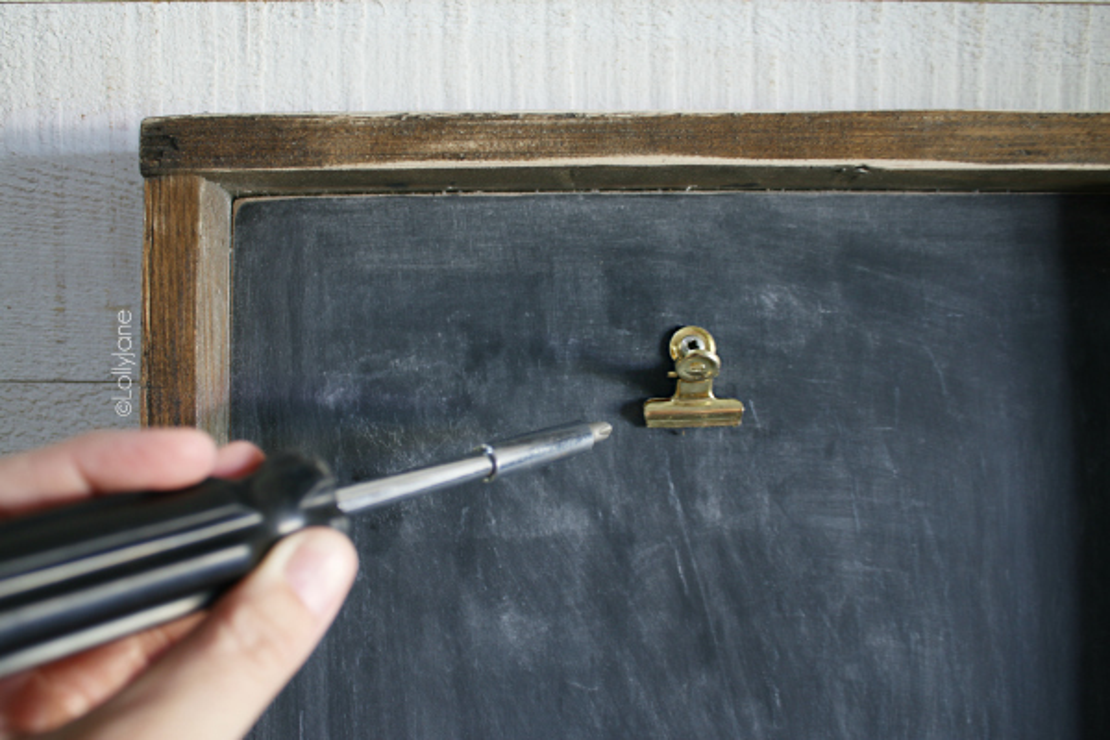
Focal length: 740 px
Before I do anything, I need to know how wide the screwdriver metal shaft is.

around 0.6 centimeters

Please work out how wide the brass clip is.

around 3.5 centimeters

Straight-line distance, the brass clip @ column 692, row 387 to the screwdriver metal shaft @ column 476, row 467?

around 9.8 centimeters

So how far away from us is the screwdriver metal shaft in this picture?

around 19.9 centimeters

